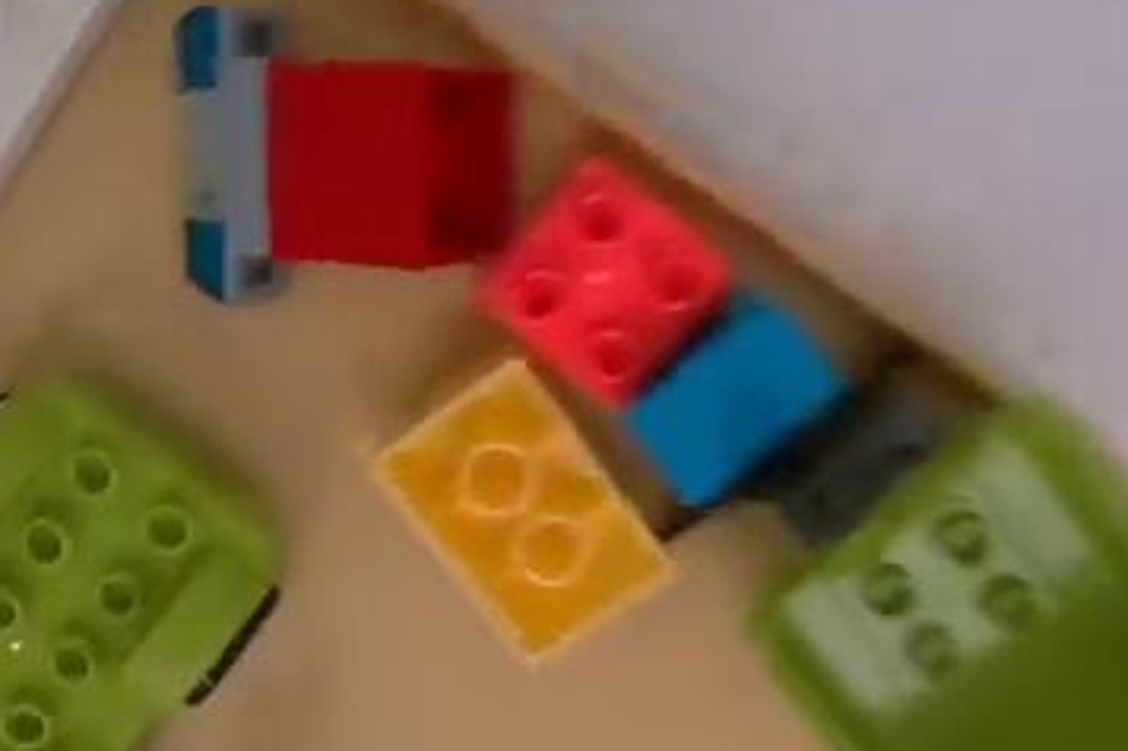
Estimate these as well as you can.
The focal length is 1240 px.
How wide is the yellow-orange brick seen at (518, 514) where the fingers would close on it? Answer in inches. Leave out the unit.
1.3
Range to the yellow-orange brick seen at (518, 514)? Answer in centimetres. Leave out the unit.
22.7
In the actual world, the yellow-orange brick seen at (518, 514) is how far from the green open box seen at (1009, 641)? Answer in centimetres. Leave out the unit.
9.0
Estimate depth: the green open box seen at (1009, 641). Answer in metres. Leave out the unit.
0.217
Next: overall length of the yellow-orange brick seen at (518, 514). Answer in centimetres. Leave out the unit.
5.0
